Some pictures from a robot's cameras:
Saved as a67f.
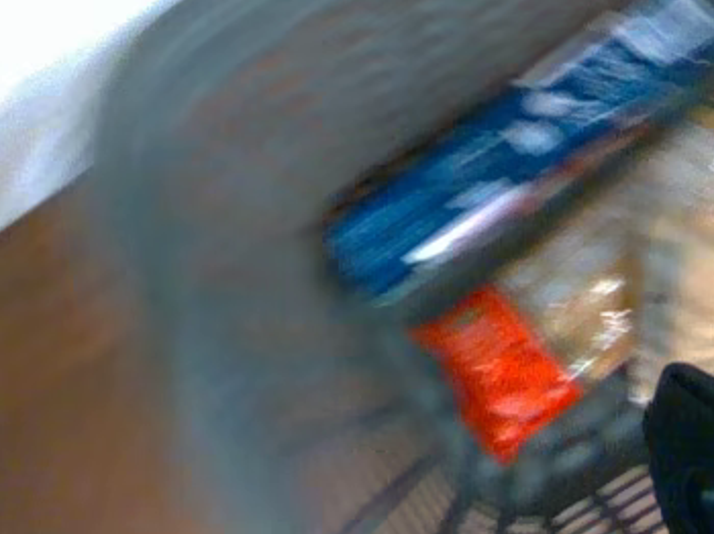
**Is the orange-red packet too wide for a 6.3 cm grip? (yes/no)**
yes

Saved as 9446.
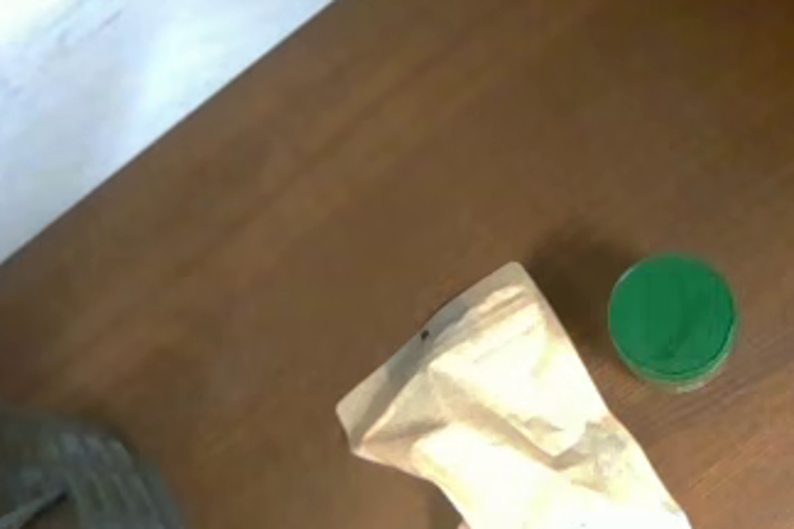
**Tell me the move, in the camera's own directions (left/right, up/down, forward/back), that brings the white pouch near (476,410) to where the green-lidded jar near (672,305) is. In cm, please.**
right 10.4 cm / up 6.6 cm / back 5.5 cm

